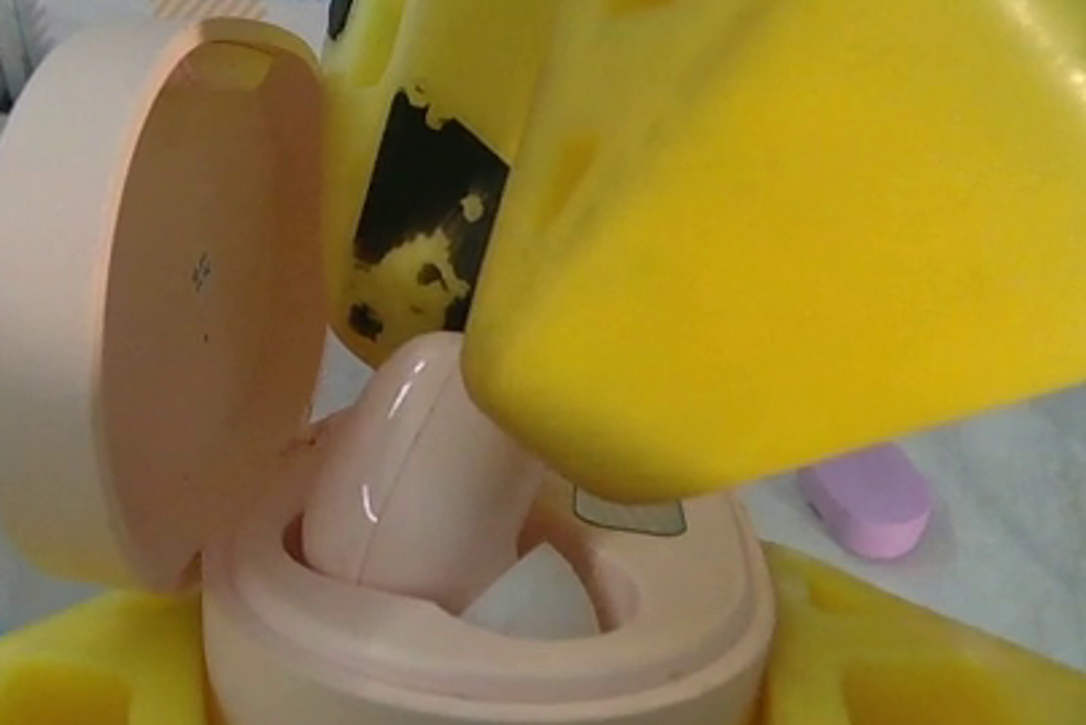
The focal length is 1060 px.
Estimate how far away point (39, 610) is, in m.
0.40
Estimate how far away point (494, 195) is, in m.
0.09
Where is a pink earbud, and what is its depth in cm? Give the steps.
Position in the image: (424, 491)
Edges: (332, 435), (532, 502)
Span in pixels = √((532 - 332)² + (502 - 435)²) = 211 px
Real span ≈ 1.5 cm
Distance = focal length × real span / span in pixels = 1060 × 1.5 / 211 = 7.5 cm
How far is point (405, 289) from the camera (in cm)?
8.4
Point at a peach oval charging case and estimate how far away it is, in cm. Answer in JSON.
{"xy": [149, 262], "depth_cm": 7.3}
